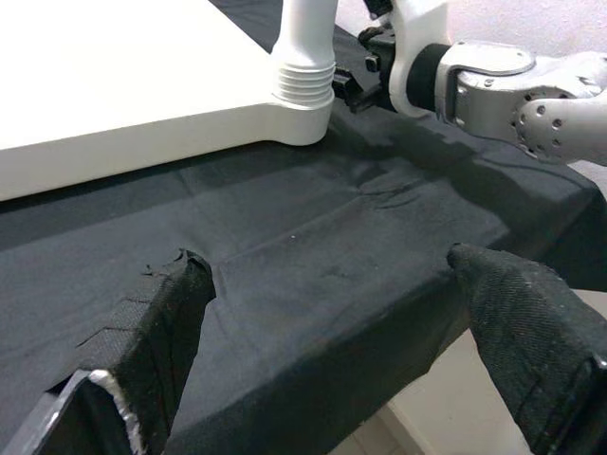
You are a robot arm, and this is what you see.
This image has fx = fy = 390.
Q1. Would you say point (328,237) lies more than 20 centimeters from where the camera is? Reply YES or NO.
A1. YES

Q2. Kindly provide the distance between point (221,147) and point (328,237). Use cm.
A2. 11.9 centimeters

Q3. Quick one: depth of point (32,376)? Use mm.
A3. 175 millimeters

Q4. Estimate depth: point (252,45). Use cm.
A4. 37.8 centimeters

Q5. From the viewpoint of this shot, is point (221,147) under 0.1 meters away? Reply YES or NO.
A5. NO

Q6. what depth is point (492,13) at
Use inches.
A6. 15.4 inches

